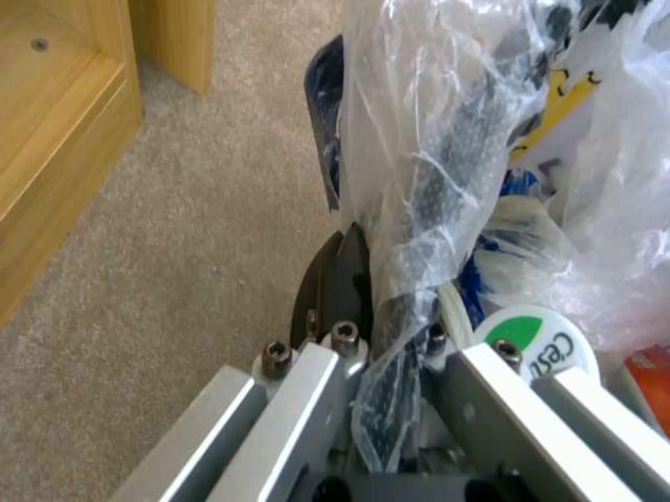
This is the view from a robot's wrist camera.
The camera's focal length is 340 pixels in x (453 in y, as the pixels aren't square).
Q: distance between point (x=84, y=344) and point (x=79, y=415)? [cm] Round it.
5 cm

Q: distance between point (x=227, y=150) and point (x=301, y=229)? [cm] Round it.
14 cm

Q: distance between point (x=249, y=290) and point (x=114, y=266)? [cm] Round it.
15 cm

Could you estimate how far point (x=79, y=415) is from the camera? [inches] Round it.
13 in

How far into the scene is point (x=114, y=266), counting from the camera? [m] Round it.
0.38 m

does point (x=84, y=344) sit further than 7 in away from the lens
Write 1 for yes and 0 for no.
1

